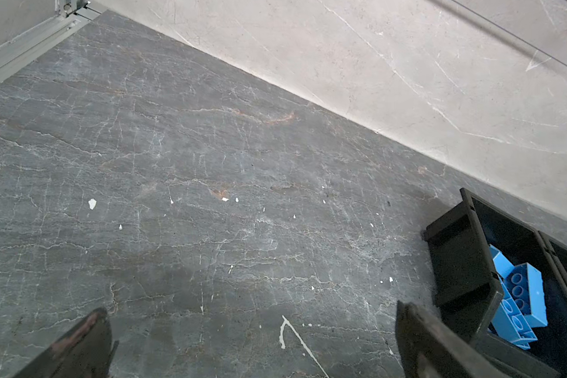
the studded blue lego seen at (525, 283) tip-to-tip length:
68 millimeters
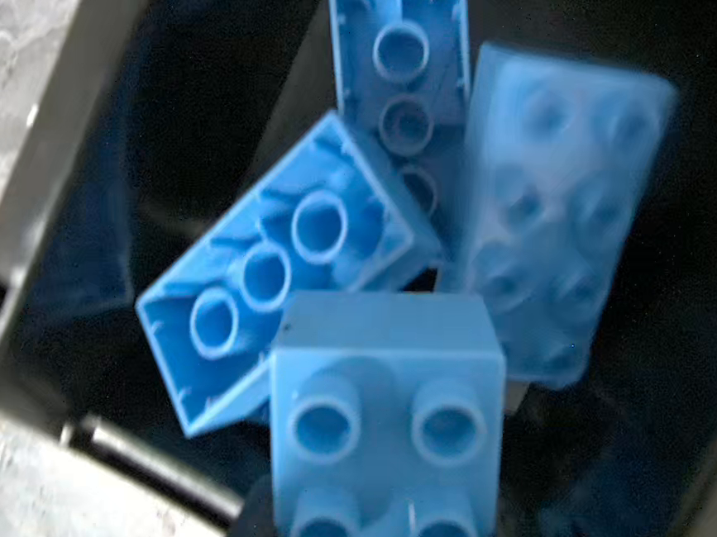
the blue brick seen at (568, 125) tip-to-tip length:
64 millimeters
